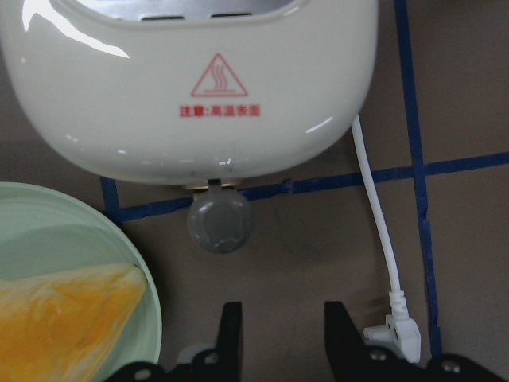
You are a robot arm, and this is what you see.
To bring the tool in line with the red warning triangle, nudge it left.
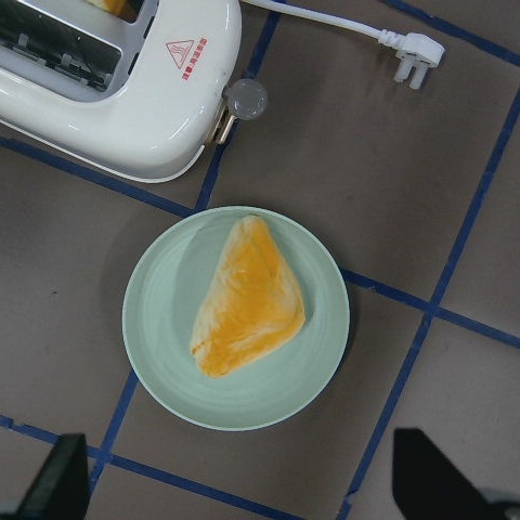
To bring the tool in line with the red warning triangle, nudge it left.
